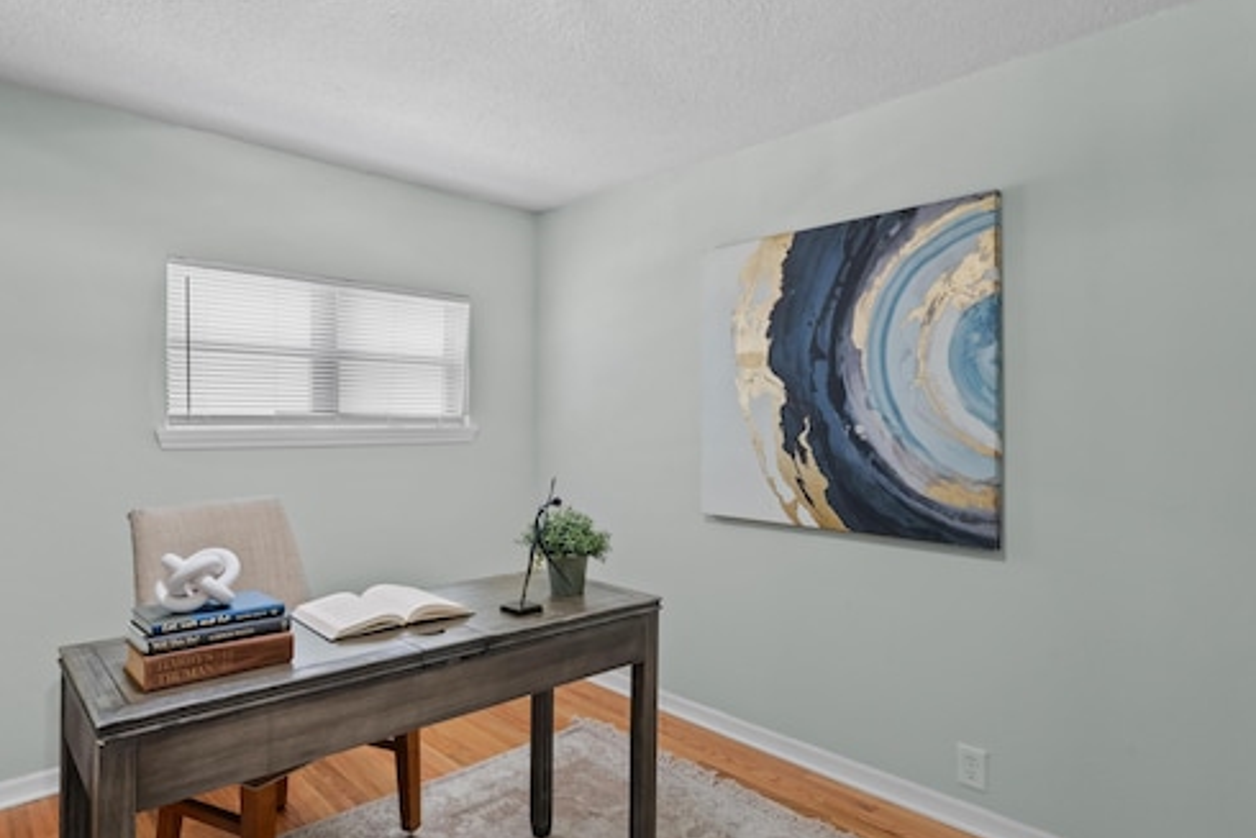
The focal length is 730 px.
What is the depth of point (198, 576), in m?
1.392
